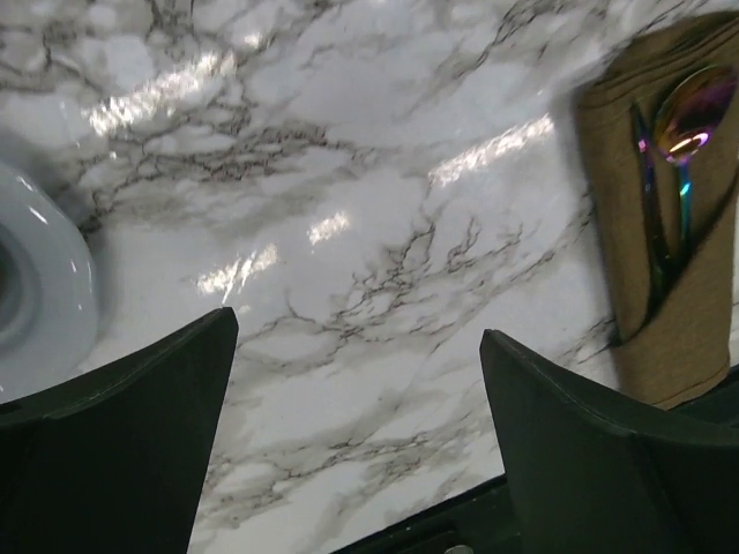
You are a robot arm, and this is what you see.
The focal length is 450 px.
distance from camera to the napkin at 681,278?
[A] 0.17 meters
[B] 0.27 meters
B
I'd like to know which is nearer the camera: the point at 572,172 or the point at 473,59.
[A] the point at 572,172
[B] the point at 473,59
B
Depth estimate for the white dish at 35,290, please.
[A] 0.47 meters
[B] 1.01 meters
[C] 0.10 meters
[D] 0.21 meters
D
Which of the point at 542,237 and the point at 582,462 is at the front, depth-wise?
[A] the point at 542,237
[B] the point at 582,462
B
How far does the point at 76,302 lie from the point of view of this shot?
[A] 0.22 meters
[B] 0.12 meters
A
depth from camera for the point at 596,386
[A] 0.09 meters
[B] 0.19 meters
A
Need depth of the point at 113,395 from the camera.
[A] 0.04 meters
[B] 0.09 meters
B
